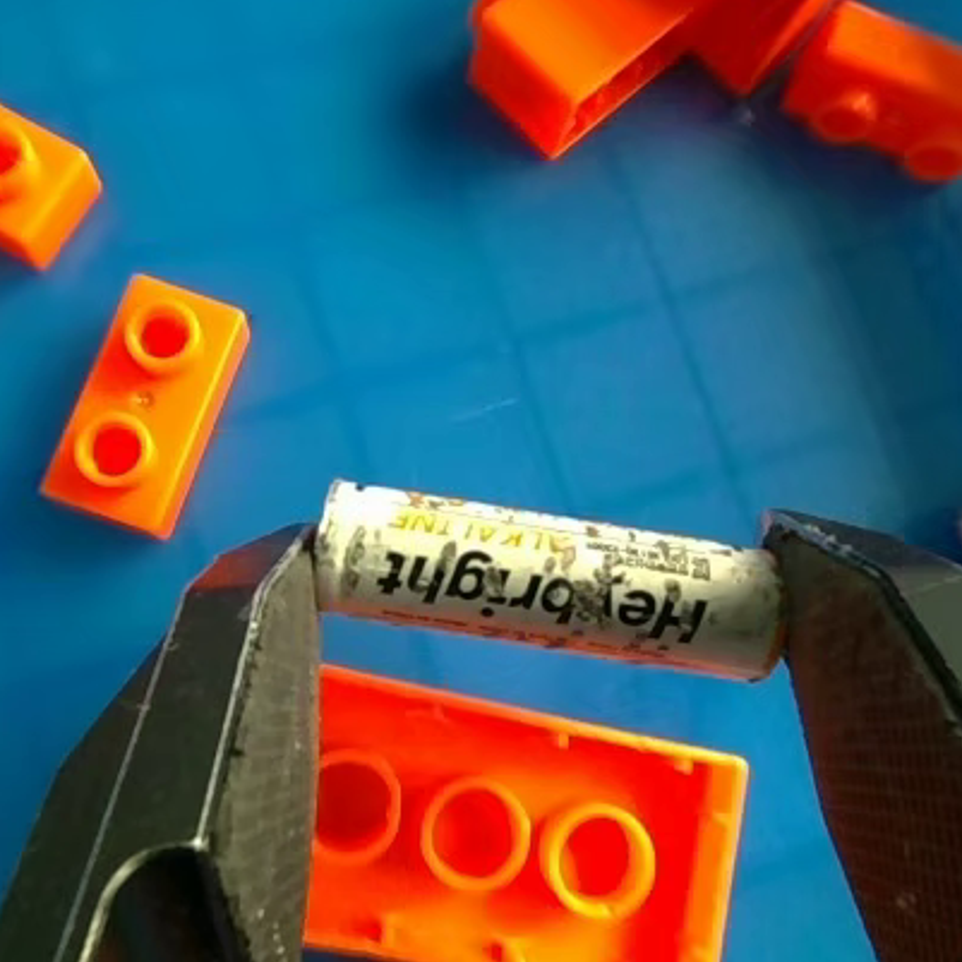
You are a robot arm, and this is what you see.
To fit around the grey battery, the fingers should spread 1.4 cm.
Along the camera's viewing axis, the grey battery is 9.9 cm out.
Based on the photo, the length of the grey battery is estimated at 4.9 cm.
